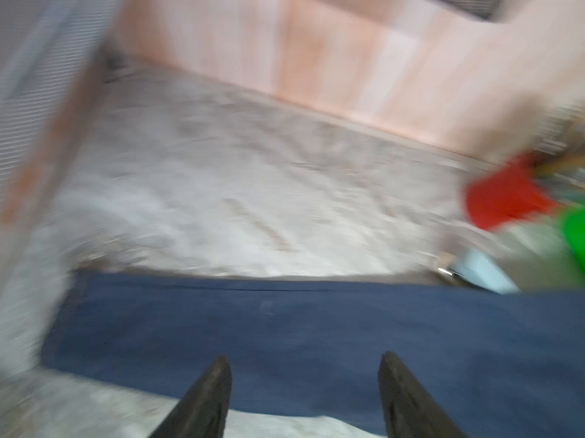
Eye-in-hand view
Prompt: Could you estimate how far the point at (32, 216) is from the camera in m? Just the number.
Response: 0.330

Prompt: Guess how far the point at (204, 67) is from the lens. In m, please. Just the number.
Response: 0.436

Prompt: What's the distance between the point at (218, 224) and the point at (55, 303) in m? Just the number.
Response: 0.202

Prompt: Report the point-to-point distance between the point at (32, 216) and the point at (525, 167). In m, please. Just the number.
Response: 0.668

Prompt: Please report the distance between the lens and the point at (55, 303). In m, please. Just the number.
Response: 0.304

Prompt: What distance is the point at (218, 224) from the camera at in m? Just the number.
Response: 0.359

